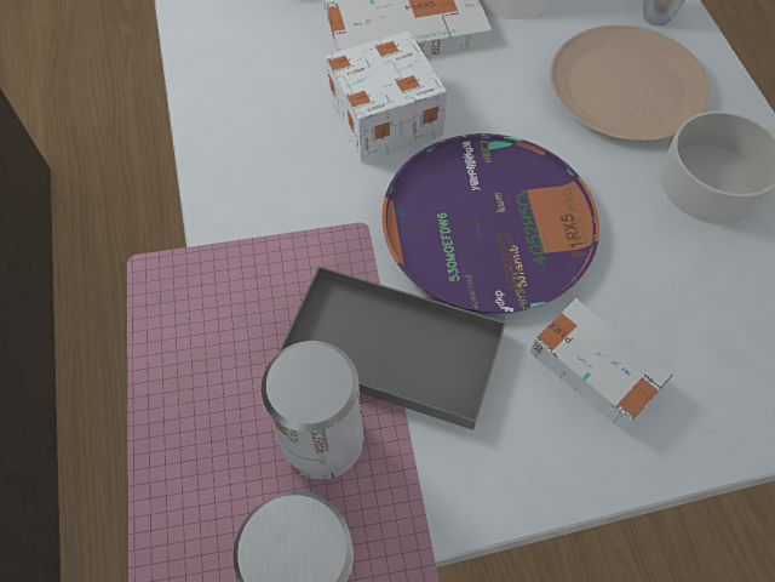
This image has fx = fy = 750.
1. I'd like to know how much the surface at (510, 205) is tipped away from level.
0 deg
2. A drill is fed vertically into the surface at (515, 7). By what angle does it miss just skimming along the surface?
1 deg
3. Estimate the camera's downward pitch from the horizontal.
60 deg
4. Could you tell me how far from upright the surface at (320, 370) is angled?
90 deg
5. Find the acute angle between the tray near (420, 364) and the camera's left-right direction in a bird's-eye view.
19 deg
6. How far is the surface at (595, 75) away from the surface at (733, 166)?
7 in
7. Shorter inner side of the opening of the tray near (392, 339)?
4 in
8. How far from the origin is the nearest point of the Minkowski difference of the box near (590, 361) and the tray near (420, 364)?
1 in
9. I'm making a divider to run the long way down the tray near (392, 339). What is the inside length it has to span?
7 in
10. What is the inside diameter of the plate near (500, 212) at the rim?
8 in
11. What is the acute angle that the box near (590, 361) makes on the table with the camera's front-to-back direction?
45 deg
